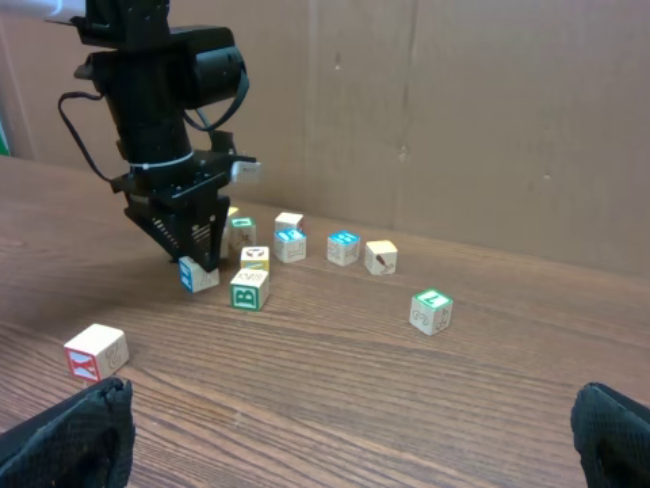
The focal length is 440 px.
If this photo were printed mirror-reversed across a two-page spread, which page would the small cube @ (98, 353) be on, left or right?
right

Picture this frame reflected across its horizontal center line. On which side of the teal-faced cube @ (344, 243), right or left, does the small cube @ (98, 353) land?
left

Leaving out the nearer of the small cube @ (98, 353) and the teal-faced cube @ (344, 243) to the camera, is the teal-faced cube @ (344, 243) the one left?
yes

To focus on the small cube @ (98, 353) instead of the teal-faced cube @ (344, 243), should a photographer set the lens nearer or farther?
nearer

